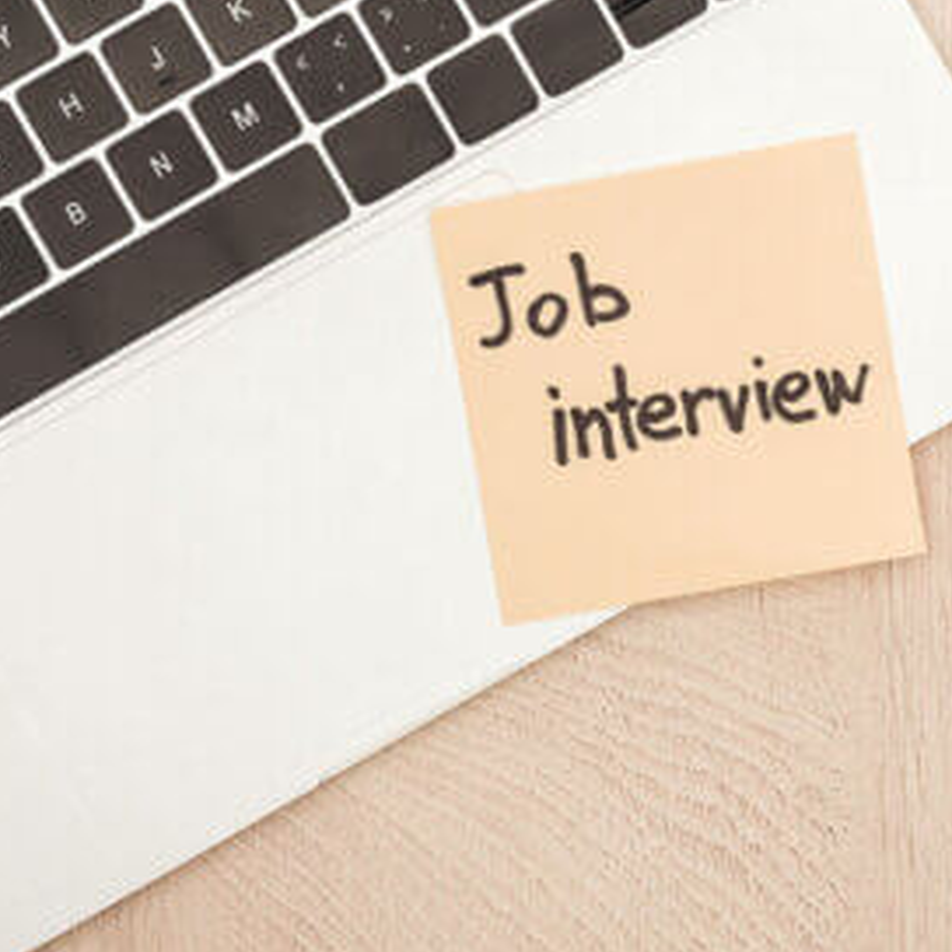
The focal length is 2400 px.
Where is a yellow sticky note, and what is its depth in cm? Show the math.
Position in the image: (680, 379)
Edges: (467, 400), (890, 355)
Size in pixels = sqrt((890 - 467)^2 + (400 - 355)^2) = 425 px
Real size ≈ 8.0 cm
Distance from the camera = focal length * real size / size in pixels = 2400 * 8.0 / 425 = 45.2 cm
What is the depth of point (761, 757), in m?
0.462
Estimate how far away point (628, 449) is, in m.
0.452
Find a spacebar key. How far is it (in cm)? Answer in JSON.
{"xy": [127, 295], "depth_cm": 44.0}
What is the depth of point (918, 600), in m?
0.463
